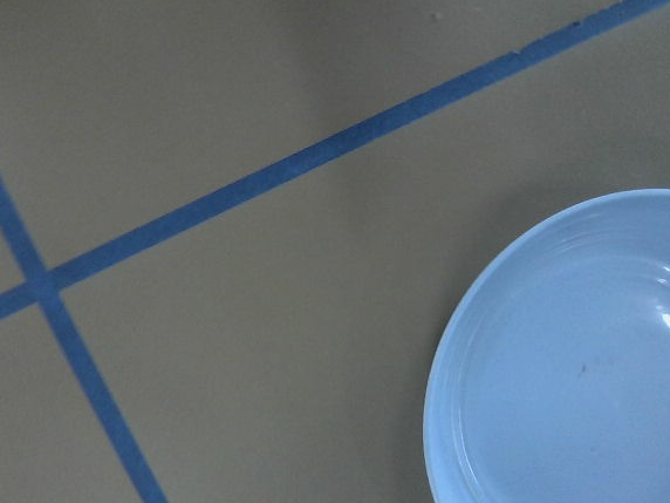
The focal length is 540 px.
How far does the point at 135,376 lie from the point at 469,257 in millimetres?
162

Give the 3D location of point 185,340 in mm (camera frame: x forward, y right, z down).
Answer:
(246, -67, 40)

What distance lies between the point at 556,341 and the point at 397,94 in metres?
0.14

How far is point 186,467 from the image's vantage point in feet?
0.82

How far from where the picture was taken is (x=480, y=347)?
0.25 m

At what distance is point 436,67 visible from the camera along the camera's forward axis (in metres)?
0.25

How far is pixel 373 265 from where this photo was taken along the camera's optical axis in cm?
25.0

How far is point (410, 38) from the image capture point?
24.5 cm

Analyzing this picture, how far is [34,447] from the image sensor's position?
245 millimetres

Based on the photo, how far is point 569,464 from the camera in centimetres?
25.4

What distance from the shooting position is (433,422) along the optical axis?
0.23m

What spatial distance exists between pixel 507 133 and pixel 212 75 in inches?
5.31

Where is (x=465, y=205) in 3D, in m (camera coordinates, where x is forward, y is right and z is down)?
(0.251, 0.060, -0.021)

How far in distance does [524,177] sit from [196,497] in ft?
0.70

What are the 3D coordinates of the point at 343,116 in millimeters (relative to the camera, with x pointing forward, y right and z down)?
(245, 4, -60)

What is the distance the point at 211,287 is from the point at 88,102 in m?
0.10

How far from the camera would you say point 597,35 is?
250mm

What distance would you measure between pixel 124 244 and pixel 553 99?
205 mm
